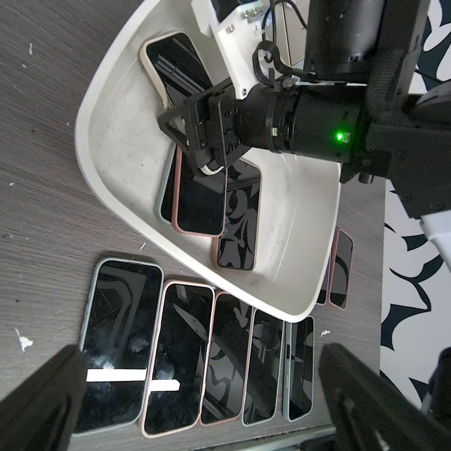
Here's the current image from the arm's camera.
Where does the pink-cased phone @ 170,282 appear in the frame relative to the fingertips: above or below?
Above.
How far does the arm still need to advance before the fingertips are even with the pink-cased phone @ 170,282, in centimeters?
17.0 centimeters.
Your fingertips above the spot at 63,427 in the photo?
Yes.
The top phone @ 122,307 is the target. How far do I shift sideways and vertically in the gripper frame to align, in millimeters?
Left 76 millimeters, down 107 millimeters.
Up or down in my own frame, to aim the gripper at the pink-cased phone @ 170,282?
Down.
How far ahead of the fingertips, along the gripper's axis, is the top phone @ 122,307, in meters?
0.132 meters.
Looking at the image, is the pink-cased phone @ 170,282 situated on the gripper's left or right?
Left.
